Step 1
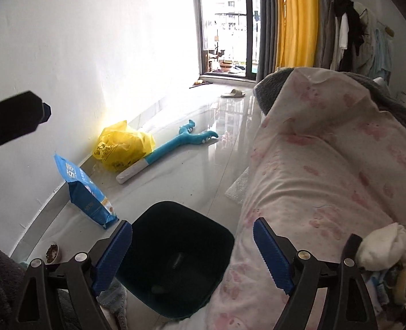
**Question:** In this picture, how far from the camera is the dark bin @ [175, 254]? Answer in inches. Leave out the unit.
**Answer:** 21.6

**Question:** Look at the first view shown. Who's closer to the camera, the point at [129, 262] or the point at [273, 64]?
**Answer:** point at [129, 262]

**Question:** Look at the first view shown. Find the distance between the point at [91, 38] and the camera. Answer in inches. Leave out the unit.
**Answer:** 23.7

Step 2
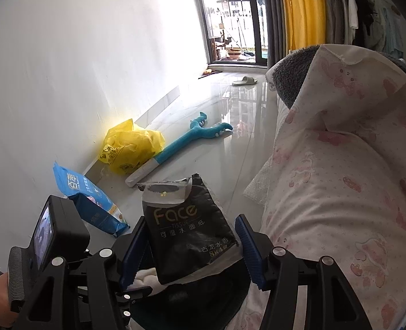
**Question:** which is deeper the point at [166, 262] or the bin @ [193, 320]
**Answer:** bin @ [193, 320]

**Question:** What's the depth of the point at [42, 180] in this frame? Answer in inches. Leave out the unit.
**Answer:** 21.3

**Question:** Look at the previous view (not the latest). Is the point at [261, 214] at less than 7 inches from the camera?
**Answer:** No

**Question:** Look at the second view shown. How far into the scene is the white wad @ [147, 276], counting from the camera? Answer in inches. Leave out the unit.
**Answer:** 7.7

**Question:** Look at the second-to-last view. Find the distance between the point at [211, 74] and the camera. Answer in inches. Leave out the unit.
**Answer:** 85.0

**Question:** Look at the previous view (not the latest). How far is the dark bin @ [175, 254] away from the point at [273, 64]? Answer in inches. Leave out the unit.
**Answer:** 72.1

